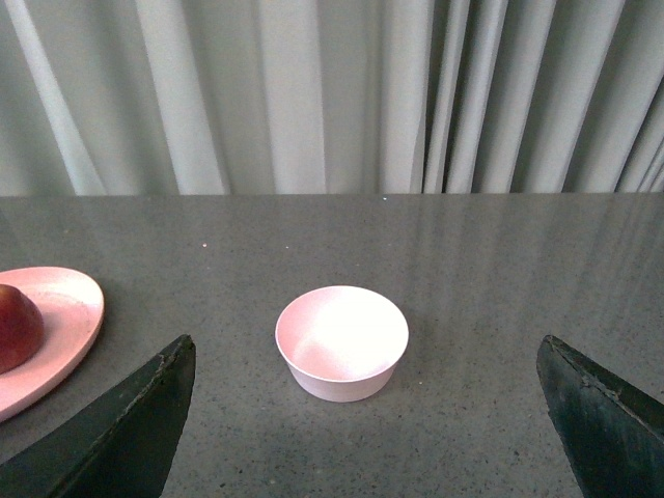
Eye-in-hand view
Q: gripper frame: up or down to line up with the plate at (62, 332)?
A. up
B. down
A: B
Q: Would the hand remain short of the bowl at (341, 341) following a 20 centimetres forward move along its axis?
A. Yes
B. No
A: A
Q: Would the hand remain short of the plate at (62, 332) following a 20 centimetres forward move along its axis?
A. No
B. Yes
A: B
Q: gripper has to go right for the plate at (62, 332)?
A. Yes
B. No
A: B
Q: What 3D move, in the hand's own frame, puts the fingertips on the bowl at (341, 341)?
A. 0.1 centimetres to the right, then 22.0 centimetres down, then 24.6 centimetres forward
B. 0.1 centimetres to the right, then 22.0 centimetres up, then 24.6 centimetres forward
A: A
